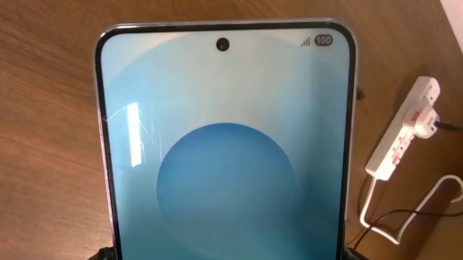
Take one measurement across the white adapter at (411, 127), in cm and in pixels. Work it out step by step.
Real size ≈ 20.2 cm
Edge pixels: (381, 179), (438, 84)
Size in pixels = sqrt((438 - 381)^2 + (179 - 84)^2) = 111 px
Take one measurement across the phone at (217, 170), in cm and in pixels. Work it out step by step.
Real size ≈ 7.0 cm
Edge pixels: (105, 170), (348, 170)
Size in pixels = 348 - 105 = 243 px
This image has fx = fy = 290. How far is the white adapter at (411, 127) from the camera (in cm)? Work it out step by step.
Distance = focal length * real size / size in pixels = 290 * 20.2 / 111 = 52.8 cm
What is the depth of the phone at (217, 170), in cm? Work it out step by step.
Distance = focal length * real size / size in pixels = 290 * 7.0 / 243 = 8.4 cm
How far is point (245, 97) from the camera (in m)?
0.079
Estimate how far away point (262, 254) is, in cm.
8.8
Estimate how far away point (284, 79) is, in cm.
7.7
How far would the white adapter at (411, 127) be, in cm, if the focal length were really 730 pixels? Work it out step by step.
Distance = focal length * real size / size in pixels = 730 * 20.2 / 111 = 132.8 cm
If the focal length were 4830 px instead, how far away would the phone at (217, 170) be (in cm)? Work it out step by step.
Distance = focal length * real size / size in pixels = 4830 * 7.0 / 243 = 139.1 cm
